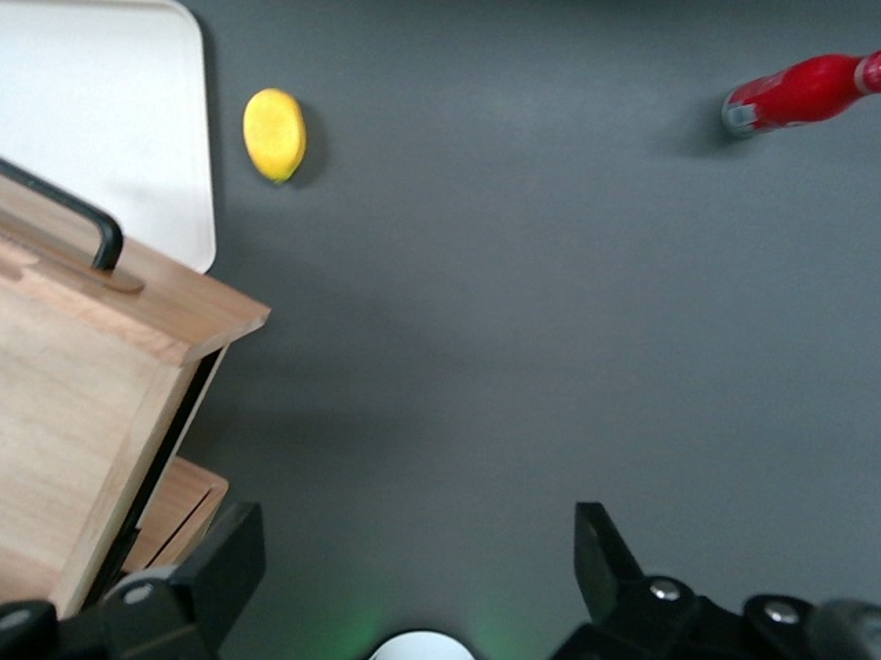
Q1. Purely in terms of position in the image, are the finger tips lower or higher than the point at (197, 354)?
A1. In the image, the finger tips appear lower than the point at (197, 354).

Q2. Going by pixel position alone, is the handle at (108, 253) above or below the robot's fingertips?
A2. In the picture, the handle at (108, 253) is above the robot's fingertips.

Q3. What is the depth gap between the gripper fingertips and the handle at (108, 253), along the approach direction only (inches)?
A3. Estimated 6.4 in.

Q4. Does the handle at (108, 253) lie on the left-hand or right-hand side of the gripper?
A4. Should be left.

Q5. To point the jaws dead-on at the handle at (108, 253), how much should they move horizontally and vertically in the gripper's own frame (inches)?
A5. Move 7.5 in to the left and 3.1 in up.

